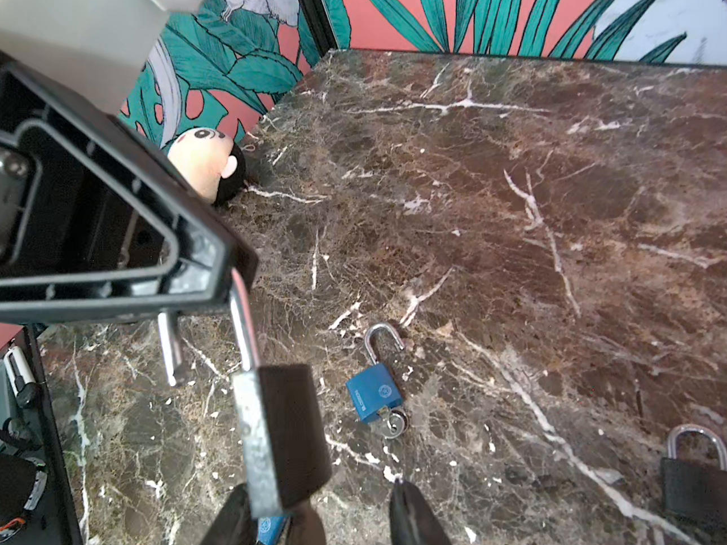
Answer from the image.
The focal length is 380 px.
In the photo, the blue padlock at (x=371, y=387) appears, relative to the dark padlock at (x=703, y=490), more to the left.
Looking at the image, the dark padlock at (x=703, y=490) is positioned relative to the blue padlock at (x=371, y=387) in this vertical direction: down.
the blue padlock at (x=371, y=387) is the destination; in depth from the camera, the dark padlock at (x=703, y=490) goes farther
